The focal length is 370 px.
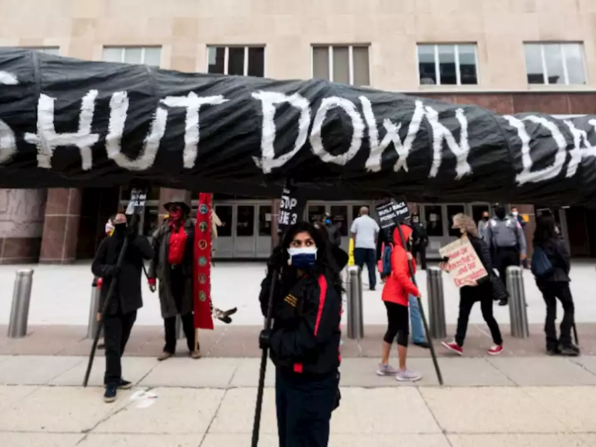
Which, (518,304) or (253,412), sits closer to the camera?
(253,412)

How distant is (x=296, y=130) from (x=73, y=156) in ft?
4.67

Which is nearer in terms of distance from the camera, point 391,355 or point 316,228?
point 316,228

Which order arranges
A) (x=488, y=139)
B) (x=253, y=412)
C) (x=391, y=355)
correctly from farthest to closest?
(x=391, y=355) → (x=253, y=412) → (x=488, y=139)

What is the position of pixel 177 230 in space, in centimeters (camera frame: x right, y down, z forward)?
(-160, 9, 511)

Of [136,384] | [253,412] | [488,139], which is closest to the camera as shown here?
[488,139]

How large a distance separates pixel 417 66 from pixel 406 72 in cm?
56

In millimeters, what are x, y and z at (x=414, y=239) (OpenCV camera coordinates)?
(1692, 233, 5270)

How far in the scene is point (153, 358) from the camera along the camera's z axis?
16.9 ft

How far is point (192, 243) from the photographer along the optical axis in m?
5.10

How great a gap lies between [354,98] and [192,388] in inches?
134

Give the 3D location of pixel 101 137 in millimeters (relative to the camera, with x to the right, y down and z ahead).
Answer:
(-1225, -542, 2433)

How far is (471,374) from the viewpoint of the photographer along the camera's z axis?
4301mm

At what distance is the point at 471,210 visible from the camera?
16686 millimetres

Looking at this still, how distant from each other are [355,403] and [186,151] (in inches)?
111

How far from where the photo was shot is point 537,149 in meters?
2.88

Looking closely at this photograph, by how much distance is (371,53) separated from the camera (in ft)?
50.3

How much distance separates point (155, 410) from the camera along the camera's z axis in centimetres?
365

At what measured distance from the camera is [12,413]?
144 inches

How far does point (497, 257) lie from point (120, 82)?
7841 mm

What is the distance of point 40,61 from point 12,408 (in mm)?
3268

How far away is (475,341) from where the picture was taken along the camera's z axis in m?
5.55

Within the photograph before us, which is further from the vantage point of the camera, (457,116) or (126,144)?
(457,116)
